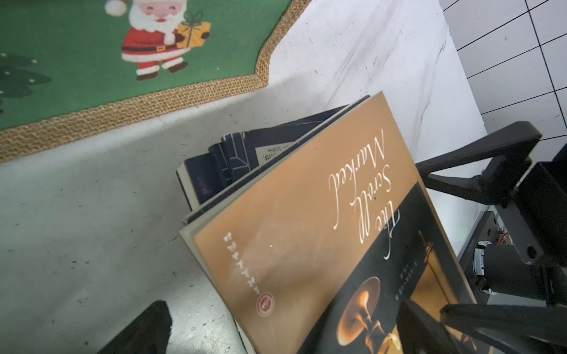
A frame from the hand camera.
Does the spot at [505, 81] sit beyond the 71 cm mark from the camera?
No.

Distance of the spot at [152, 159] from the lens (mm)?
146 mm.

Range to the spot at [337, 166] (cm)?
Looks like 12.1 cm.

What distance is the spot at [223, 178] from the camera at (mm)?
It's about 131 mm away.

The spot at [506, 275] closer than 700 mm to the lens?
Yes.

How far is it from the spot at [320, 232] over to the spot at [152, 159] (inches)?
It's about 4.4 in.

